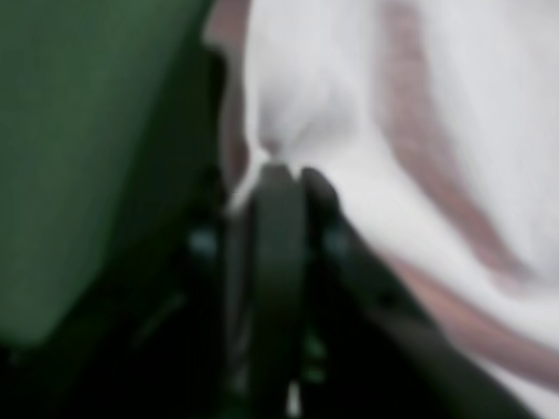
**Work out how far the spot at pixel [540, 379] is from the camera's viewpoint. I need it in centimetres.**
Maybe 14.9 cm.

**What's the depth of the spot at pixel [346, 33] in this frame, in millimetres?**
The depth is 140 mm.

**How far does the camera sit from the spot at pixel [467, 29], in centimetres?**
It's 14.6 cm away.

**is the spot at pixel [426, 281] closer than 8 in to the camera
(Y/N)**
Y.

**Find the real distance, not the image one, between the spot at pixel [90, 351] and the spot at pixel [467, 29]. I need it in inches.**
Looks like 4.6 in.

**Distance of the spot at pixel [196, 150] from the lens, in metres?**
0.143 m or so.

